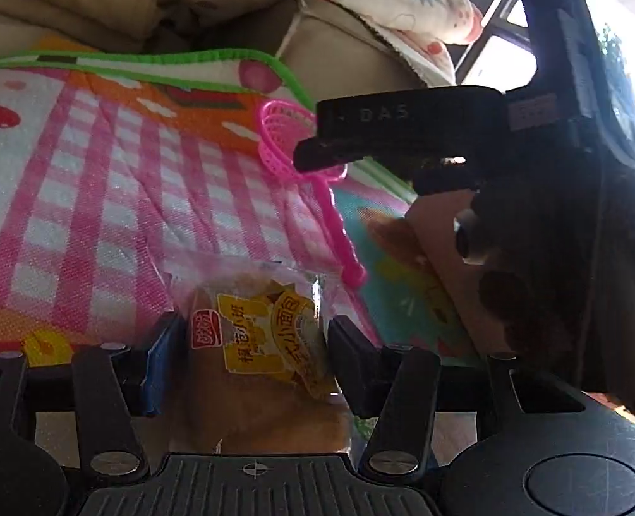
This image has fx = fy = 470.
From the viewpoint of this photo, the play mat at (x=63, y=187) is 7.7 in away.
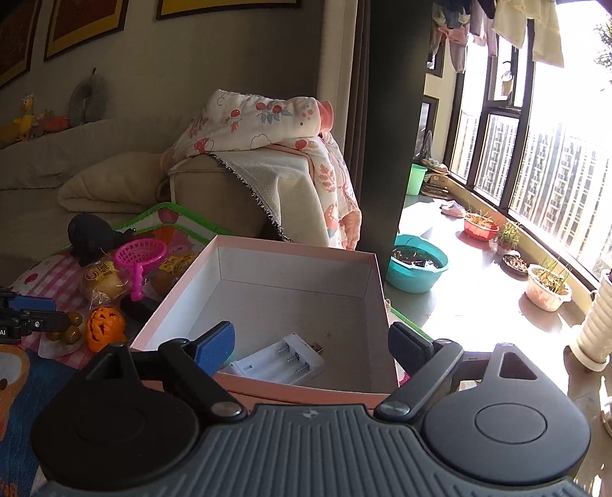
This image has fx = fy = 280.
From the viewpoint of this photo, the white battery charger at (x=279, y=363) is 10.1 in away.
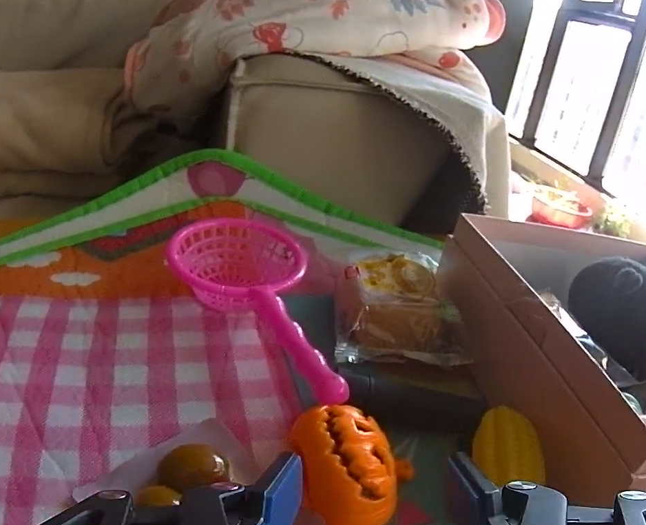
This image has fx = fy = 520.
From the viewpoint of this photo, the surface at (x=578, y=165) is 107.8 in away.
